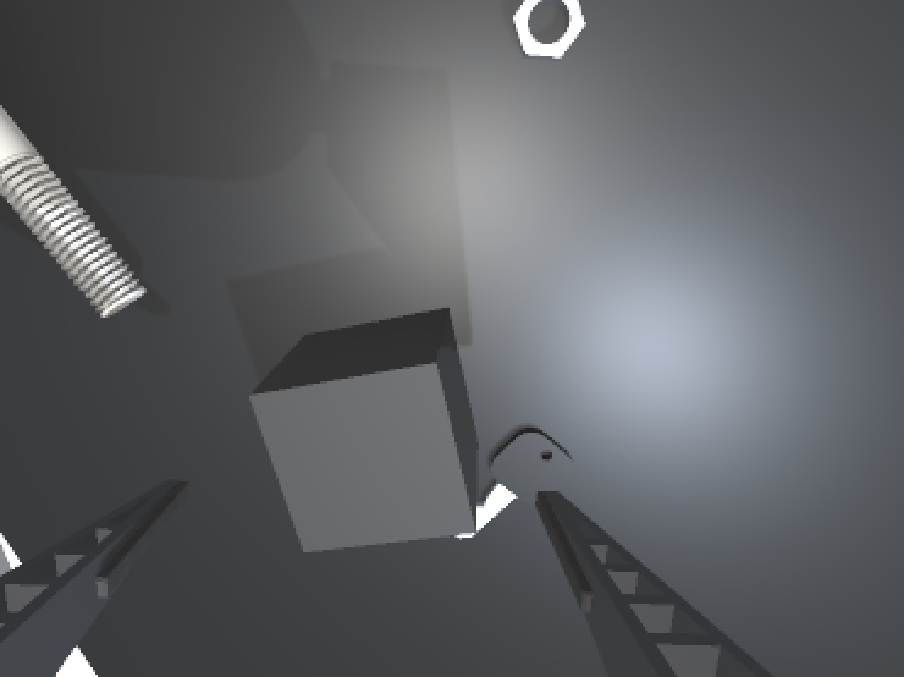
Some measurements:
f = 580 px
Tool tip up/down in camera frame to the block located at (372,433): up
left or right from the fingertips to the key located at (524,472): right
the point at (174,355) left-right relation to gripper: left
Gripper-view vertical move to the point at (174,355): up
